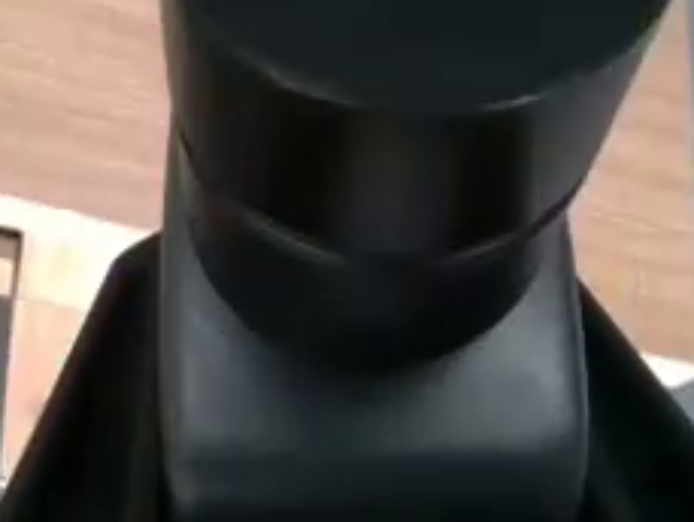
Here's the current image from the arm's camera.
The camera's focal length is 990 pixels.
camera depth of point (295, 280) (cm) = 6.9
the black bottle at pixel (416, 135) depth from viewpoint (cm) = 5.4
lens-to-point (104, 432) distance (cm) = 9.2
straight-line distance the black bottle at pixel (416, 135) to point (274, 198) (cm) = 1.2
